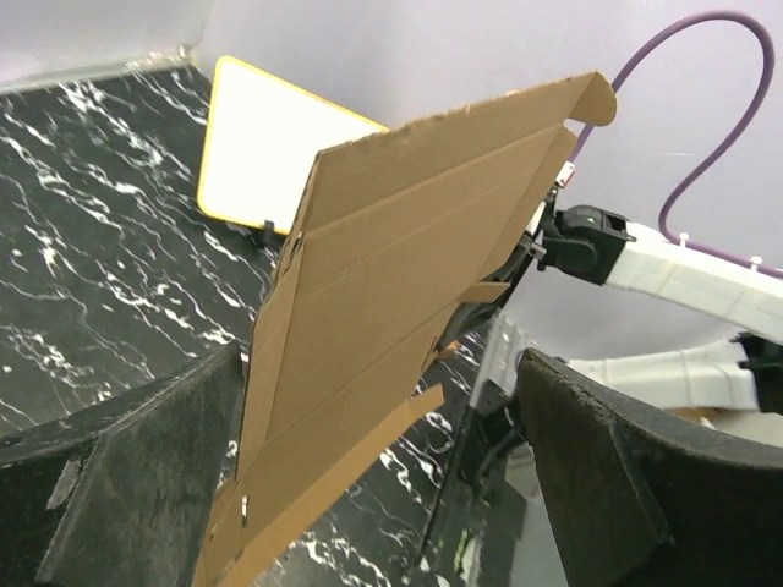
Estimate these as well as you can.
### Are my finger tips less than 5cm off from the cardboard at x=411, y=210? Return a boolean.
False

